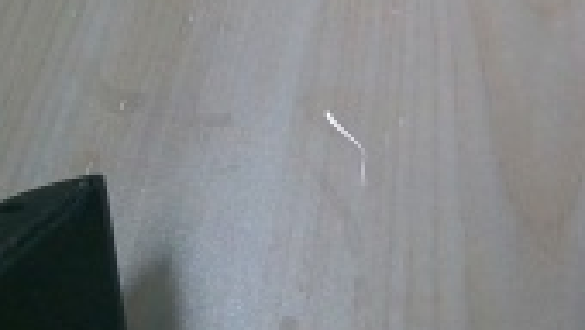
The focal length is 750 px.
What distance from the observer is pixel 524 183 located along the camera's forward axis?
0.105m

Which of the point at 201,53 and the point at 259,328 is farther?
the point at 201,53

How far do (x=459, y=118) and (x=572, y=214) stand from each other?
2.2 centimetres

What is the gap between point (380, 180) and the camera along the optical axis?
10.8cm

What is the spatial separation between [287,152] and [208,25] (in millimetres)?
27

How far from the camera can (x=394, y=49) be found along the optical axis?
0.118 metres

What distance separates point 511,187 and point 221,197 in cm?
4.2

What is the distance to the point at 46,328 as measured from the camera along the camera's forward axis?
2.97 inches

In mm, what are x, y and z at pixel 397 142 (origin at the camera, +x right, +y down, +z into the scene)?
(16, -3, 111)

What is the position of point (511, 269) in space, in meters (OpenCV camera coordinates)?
(0.030, 0.015, 0.100)

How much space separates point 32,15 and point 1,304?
0.233ft

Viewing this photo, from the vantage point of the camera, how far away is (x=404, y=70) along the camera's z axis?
11.6cm

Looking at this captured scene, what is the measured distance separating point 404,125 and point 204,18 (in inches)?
1.49

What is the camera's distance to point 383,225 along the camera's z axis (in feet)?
0.345

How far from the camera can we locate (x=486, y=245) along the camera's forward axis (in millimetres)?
102

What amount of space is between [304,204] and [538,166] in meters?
0.035

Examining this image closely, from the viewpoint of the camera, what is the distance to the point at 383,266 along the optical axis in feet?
0.336

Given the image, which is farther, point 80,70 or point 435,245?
point 80,70

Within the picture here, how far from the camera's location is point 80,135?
118 millimetres

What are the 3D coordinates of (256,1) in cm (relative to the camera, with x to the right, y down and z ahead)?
(-0.6, -2.7, 12.5)
